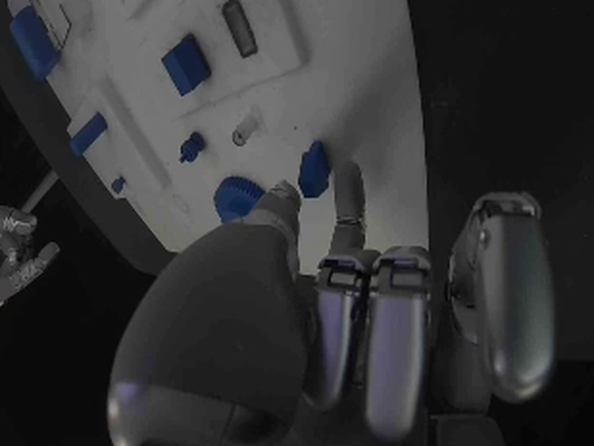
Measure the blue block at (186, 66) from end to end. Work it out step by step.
True size ≈ 2.0 cm
Endpoints: (177, 47), (196, 85)
Size in the image = √((196 − 177)² + (85 − 47)²) = 42 px
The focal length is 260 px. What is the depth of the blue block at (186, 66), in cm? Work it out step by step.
Distance from the camera = focal length × true size ÷ size in the image = 260 × 2.0 ÷ 42 = 12.4 cm
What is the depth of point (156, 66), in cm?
15.1
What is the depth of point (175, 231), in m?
0.335
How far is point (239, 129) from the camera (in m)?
0.152
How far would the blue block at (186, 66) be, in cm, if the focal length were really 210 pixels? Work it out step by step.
Distance from the camera = focal length × true size ÷ size in the image = 210 × 2.0 ÷ 42 = 10.0 cm
